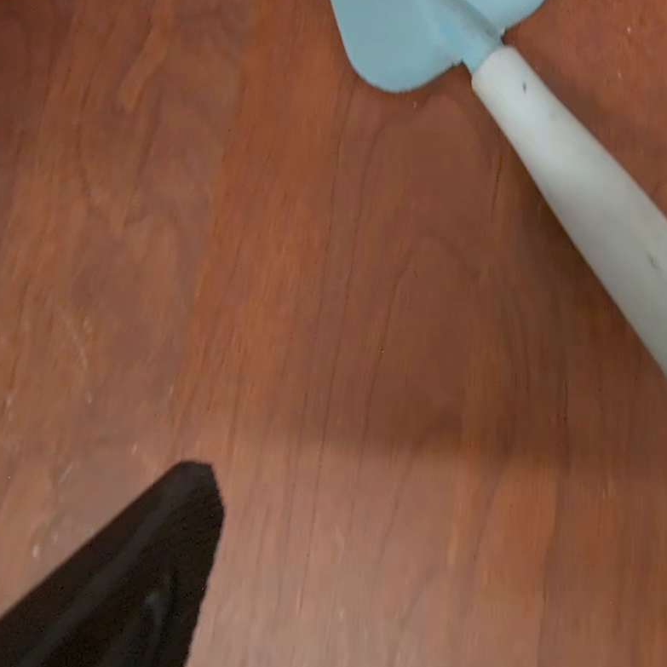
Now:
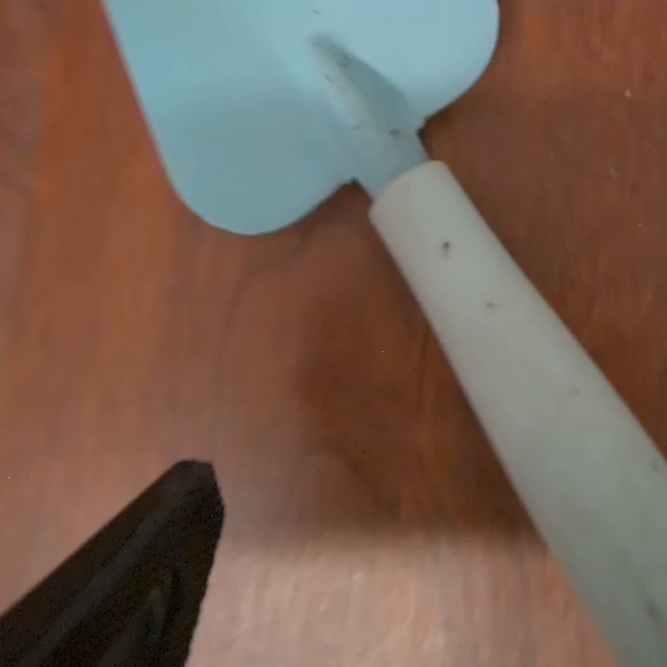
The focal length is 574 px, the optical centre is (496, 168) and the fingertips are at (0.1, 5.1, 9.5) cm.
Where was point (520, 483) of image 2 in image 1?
[566, 210]
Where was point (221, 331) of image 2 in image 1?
[365, 158]
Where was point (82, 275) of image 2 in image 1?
[274, 118]
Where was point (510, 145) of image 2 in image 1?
[554, 55]
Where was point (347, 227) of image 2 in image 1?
[450, 98]
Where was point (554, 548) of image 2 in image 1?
[591, 245]
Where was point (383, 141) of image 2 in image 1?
[481, 36]
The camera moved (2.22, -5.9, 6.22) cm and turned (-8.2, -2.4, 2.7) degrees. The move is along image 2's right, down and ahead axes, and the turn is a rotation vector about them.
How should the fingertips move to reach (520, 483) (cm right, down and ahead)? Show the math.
Same point in image 1: (566, 210)
Lens distortion: small
Without the rotation = (566, 210) rotated by (8.2, 2.4, -2.7) degrees = (591, 124)
Parallax in y = 124 - 483 = -359 px
Pixels from centre = 124 - 168 = -44 px
Depth = (focal length * move down - pixels from centre * move ahead) / parallax = (574 * (-5.9) - (-44) * 6.22) / (-359) = (-3386.6 - (-273.68)) / (-359) = -3112.92 / (-359) = 8.7 cm
Right of the camera ~ 0.4 cm
Down from the camera ~ 4.5 cm
Offset = (right, down, depth) - fingertips = (0.4, 4.5, 8.7) - (0.1, 5.1, 9.5) = (0.3, -0.6, -0.8) cm
Between the fingers? yes
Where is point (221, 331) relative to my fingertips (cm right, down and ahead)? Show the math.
Same point in image 1: (365, 158)
Lens distortion: small
Without the rotation = (365, 158) rotated by (8.2, 2.4, -2.7) degrees = (386, 81)
Parallax in y = 81 - 331 = -250 px
Pixels from centre = 81 - 168 = -87 px
Depth = (focal length * move down - pixels from centre * move ahead) / parallax = (574 * (-5.9) - (-87) * 6.22) / (-250) = (-3386.6 - (-541.14)) / (-250) = -2845.46 / (-250) = 11.4 cm
Right of the camera ~ -5.5 cm
Down from the camera ~ 3.0 cm
Offset = (right, down, depth) - fingertips = (-5.5, 3.0, 11.4) - (0.1, 5.1, 9.5) = (-5.6, -2.1, 1.9) cm
Between the fingers? no
